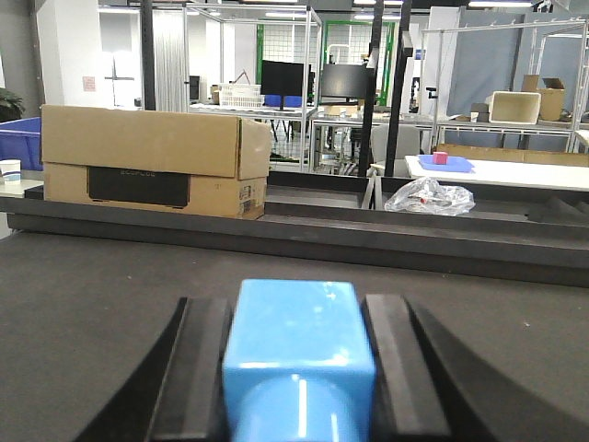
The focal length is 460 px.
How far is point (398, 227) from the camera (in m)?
1.113
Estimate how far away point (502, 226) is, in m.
1.059
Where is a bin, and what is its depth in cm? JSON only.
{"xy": [18, 138], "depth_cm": 165.3}
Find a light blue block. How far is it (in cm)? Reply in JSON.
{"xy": [299, 322], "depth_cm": 9.9}
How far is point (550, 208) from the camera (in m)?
1.658
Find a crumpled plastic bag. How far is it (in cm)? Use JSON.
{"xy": [428, 195], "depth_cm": 156.7}
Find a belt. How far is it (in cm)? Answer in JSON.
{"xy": [93, 295], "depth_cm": 77.7}
